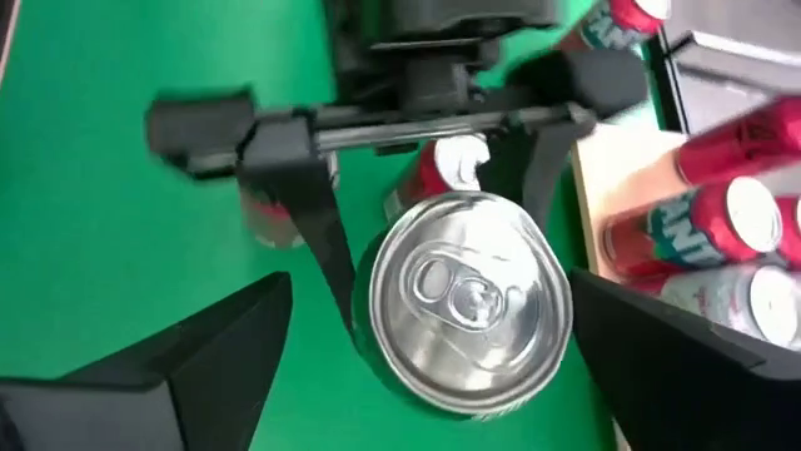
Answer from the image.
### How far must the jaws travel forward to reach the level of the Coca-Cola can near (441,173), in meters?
0.183 m.

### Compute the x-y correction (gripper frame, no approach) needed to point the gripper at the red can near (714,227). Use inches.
Right: 8.9 in / down: 2.1 in.

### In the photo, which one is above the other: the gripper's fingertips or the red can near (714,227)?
The red can near (714,227).

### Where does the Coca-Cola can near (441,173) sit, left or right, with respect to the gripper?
Right.

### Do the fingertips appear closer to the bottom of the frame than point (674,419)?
No.

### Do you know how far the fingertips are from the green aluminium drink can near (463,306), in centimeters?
0.9 cm.

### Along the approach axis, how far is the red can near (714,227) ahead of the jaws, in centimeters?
18.7 cm.

